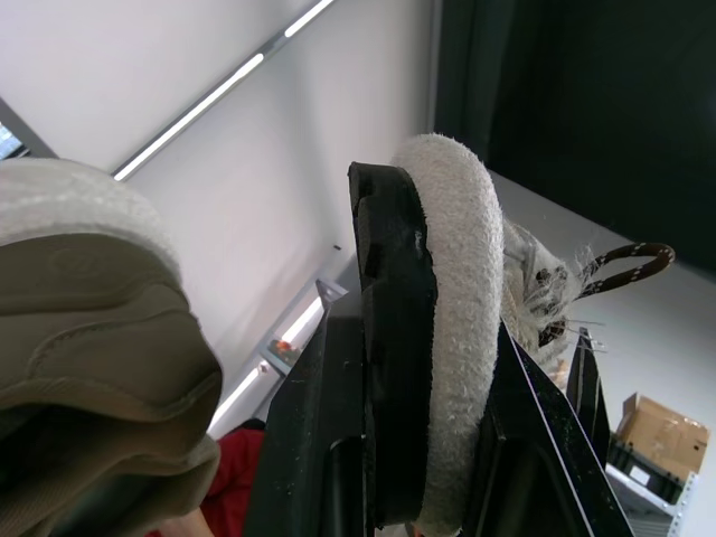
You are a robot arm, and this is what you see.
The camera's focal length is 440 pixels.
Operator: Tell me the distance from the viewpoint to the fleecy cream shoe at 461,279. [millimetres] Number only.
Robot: 64
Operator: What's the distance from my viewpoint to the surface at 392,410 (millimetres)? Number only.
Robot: 63
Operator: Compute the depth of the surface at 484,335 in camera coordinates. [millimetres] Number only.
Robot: 63
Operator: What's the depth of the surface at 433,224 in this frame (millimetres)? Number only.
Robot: 70
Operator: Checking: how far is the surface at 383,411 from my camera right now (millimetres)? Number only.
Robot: 63
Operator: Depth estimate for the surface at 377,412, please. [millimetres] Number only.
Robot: 63
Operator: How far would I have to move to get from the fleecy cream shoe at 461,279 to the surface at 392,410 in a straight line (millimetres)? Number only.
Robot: 21
